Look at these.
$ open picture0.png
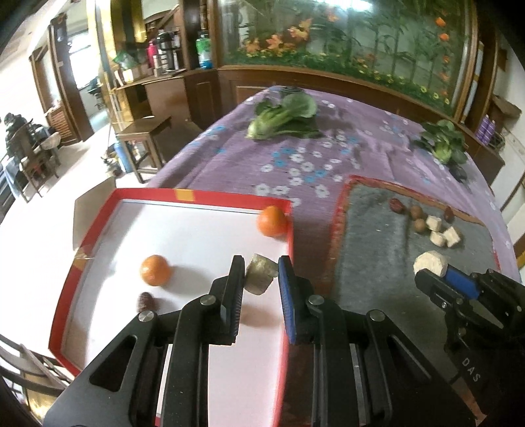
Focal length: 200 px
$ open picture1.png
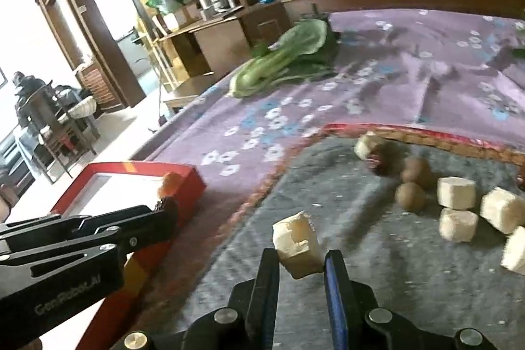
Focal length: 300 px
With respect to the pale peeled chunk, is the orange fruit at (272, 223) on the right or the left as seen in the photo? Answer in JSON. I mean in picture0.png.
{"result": "left"}

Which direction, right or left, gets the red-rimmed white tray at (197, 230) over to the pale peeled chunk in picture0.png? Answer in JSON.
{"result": "right"}

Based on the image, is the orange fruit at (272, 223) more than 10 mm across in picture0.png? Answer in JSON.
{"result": true}

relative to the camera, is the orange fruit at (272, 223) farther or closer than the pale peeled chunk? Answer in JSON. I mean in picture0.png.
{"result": "farther"}

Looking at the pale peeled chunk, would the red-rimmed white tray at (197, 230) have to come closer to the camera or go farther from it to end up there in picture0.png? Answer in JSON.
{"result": "closer"}

